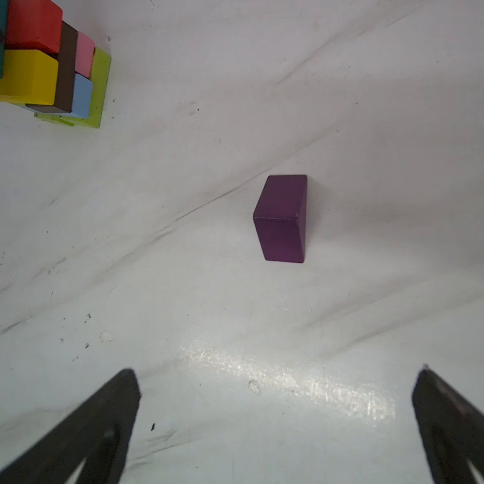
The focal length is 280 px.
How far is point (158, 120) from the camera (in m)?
0.235
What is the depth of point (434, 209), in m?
0.177
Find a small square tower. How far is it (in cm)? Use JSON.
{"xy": [54, 67], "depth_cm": 20.4}
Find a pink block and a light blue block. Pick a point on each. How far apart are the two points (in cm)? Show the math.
Pink block: pixel (84, 56), depth ≈ 22.8 cm
Light blue block: pixel (82, 94), depth ≈ 22.9 cm
Gap across the image ≈ 2.8 cm
Depth gap = 22.9 - 22.8 = 0.1 cm
Total distance = sqrt(gap across the image^2 + depth gap^2) = sqrt(2.8^2 + 0.1^2) = 2.8 cm
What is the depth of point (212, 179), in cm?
22.0
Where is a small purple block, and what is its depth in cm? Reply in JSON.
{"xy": [280, 218], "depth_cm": 17.3}
